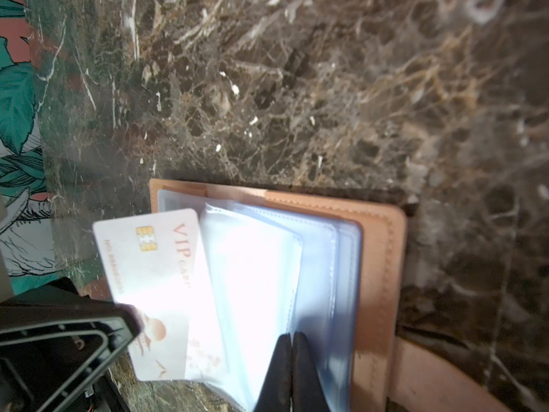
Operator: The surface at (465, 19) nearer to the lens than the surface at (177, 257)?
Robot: Yep
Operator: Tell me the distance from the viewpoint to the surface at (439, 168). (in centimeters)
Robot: 6.3
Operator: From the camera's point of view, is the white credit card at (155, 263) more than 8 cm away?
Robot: Yep
